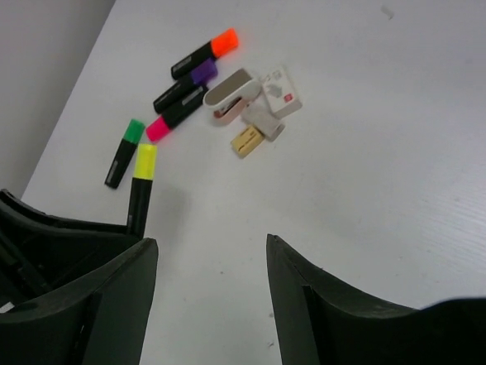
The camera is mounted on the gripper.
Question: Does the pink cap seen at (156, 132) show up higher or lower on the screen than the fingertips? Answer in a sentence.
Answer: In the photo, the pink cap seen at (156, 132) appears higher than the fingertips.

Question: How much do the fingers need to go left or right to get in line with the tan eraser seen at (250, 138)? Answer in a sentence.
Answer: Compared with the fingertips, the tan eraser seen at (250, 138) sits off to the side by 3.6 cm to the right.

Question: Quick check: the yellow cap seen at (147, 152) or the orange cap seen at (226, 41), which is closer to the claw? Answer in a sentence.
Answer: When the yellow cap seen at (147, 152) and the orange cap seen at (226, 41) are compared by distance to the fingertips, the closer is the yellow cap.

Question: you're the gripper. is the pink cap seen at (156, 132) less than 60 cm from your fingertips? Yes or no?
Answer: yes

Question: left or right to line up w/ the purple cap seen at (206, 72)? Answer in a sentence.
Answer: Relative to the end effector, the purple cap seen at (206, 72) falls on the left.

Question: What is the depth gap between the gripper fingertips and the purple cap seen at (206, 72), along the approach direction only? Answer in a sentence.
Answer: Along where the gripper points, the separation between its tips and the purple cap seen at (206, 72) is 31.5 cm.

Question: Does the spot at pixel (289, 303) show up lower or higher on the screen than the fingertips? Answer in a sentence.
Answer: The spot at pixel (289, 303) is lower in the picture.

